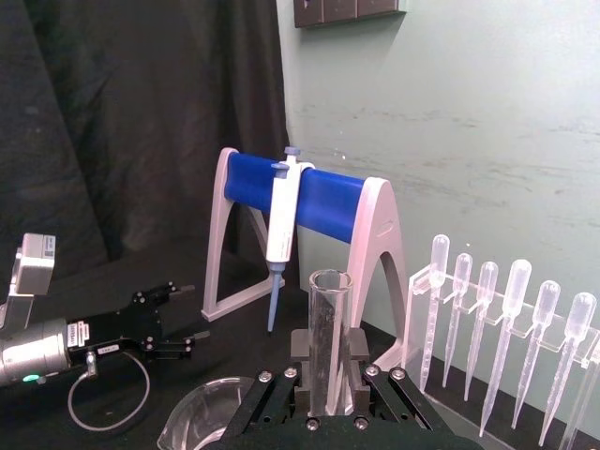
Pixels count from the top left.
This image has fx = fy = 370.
### How far do you reckon the spot seen at (327, 324) is from the spot at (582, 264)? Round it.
about 0.67m

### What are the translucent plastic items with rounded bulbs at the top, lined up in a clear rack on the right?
They are disposable plastic transfer pipettes.

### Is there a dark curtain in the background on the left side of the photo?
Yes, there is.

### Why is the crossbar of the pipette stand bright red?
The crossbar of the stand is blue, not red.

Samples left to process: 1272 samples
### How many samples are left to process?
1272 samples

### Say how far the spot at (580, 164) is from the spot at (468, 417). Round it.
about 0.43m

